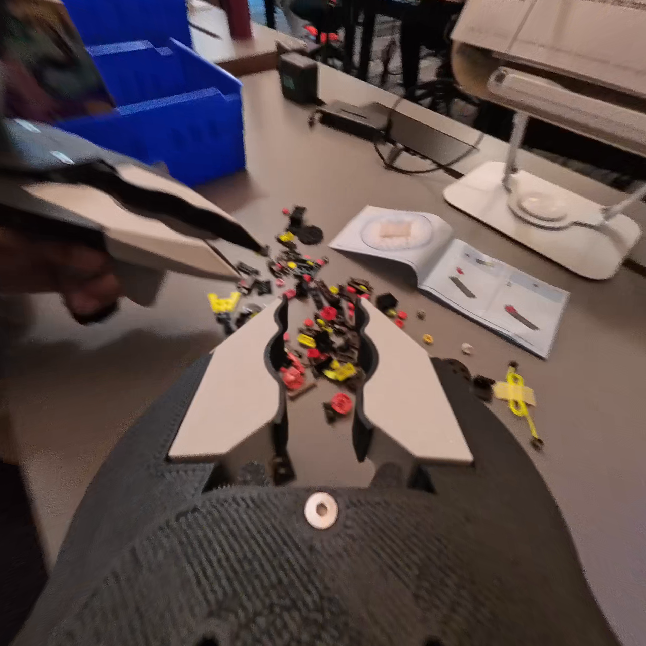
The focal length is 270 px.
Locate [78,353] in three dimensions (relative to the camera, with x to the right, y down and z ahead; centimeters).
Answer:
(-21.7, 2.7, 24.0)

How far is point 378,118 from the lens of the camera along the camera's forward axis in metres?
0.478

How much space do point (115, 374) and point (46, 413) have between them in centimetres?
5.0

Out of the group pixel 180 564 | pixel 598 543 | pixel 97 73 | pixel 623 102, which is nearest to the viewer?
pixel 180 564

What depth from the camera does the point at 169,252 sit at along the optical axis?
0.461 feet

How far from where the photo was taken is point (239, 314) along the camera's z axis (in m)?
0.265

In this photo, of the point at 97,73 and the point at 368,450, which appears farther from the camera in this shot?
the point at 97,73

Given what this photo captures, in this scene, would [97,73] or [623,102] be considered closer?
[623,102]

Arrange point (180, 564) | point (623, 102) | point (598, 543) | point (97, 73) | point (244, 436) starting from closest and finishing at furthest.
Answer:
1. point (180, 564)
2. point (244, 436)
3. point (598, 543)
4. point (623, 102)
5. point (97, 73)

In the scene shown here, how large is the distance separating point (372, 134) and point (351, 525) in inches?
22.02

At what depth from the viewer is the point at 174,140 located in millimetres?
324

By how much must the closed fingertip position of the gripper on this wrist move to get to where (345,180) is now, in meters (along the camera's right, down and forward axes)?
(0.033, -0.200, 0.255)

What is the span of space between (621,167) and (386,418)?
1.700 m

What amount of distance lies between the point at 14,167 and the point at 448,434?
0.215 meters

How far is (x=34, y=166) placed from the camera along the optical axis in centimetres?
13.5

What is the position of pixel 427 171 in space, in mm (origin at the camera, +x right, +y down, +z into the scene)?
(159, -230, 413)

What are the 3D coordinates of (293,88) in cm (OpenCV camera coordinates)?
(-5.8, -46.4, 53.8)

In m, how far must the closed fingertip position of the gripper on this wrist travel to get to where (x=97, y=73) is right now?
0.412

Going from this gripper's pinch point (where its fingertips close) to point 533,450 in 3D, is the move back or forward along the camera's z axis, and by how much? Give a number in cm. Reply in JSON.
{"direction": "forward", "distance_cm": 6.0}

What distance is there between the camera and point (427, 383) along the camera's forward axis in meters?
0.082

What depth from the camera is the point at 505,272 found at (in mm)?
314

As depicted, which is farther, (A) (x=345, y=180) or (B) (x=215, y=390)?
(A) (x=345, y=180)

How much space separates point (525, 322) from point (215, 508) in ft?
1.053

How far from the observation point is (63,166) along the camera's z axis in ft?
0.481

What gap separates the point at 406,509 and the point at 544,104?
0.365m

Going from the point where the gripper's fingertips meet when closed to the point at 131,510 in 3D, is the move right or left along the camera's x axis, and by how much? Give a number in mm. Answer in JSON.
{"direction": "left", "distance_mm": 38}

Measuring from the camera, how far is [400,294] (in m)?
0.292
